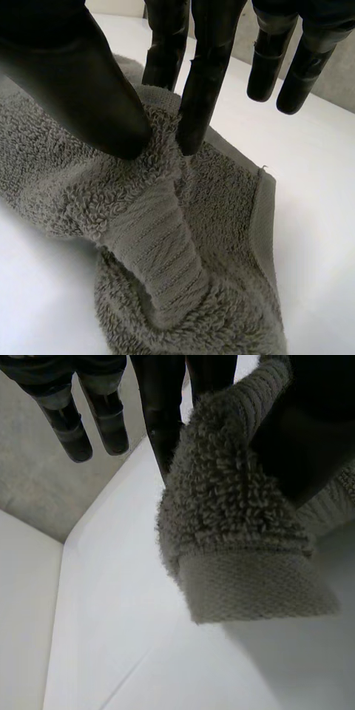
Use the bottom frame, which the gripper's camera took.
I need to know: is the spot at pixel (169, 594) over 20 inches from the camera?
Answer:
no
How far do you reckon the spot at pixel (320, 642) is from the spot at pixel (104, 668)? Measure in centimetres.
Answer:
roughly 20.4 centimetres
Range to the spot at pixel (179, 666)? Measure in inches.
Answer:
roughly 7.6 inches
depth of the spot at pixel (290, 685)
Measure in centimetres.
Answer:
roughly 13.0 centimetres
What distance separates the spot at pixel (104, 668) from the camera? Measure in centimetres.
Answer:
roughly 26.7 centimetres
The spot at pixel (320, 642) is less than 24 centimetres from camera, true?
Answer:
yes
